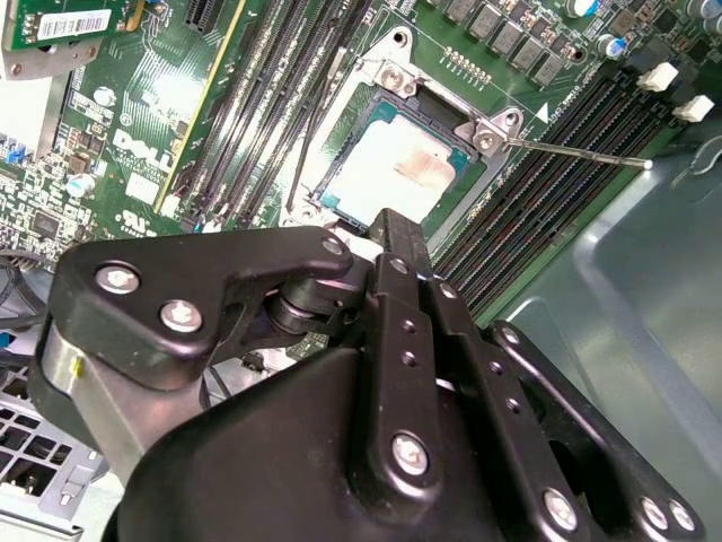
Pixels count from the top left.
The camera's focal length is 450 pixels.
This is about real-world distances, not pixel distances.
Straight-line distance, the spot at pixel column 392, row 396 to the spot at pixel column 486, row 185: 6.0 in.
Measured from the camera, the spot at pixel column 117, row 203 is 8.4 in away.
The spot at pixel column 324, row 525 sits 2.1 in from the camera.
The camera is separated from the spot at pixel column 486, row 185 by 8.0 in.
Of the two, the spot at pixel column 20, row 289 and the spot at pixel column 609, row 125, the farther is the spot at pixel column 20, row 289.
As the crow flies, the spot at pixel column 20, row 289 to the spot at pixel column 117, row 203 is 3.2 in.
